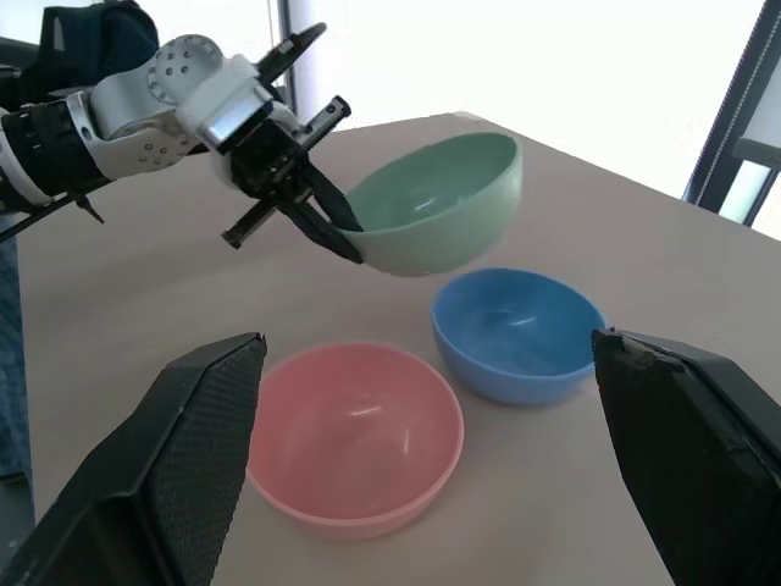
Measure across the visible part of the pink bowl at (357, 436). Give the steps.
Physical size ≈ 12.1 cm
Opposite edges: (339, 539), (374, 343)
Apparent size = √((374 - 339)² + (539 - 343)²) = 199 px
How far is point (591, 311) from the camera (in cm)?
38.6
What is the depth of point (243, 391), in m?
0.09
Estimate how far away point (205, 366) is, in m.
0.07
